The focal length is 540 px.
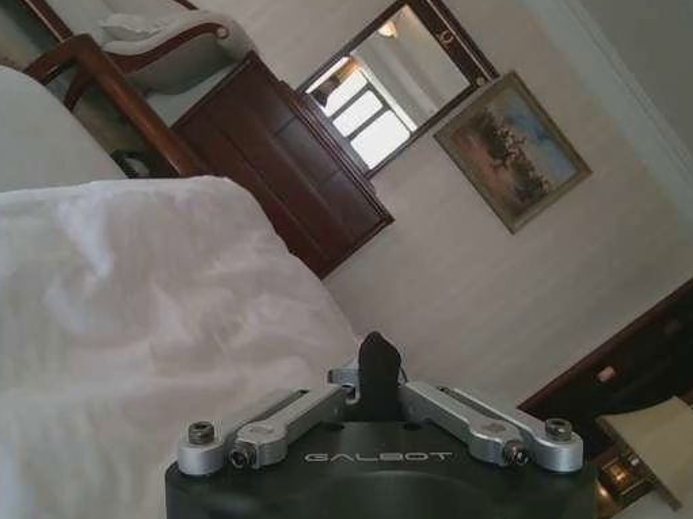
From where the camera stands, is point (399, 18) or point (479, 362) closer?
point (399, 18)

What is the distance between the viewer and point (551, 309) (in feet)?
11.502

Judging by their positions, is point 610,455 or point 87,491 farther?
point 610,455

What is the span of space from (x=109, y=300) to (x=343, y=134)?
2.881 meters

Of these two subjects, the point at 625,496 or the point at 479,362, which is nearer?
the point at 625,496

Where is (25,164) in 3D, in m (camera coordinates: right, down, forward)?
(-0.579, -0.171, 0.942)

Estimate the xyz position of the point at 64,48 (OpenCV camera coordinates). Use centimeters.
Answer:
(-70.6, -53.0, 130.6)

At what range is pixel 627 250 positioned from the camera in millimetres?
3435

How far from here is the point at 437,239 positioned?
342.4 cm

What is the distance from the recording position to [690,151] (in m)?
3.255

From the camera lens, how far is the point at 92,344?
455mm

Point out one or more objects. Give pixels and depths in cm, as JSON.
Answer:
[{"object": "white duvet", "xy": [61, 329], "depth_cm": 43.2}]

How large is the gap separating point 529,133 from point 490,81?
399 millimetres

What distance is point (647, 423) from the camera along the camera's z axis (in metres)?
2.240

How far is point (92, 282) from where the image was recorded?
1.666ft

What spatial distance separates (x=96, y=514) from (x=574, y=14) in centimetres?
358.1

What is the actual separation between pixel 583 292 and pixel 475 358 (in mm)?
818

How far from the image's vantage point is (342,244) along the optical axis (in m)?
2.944
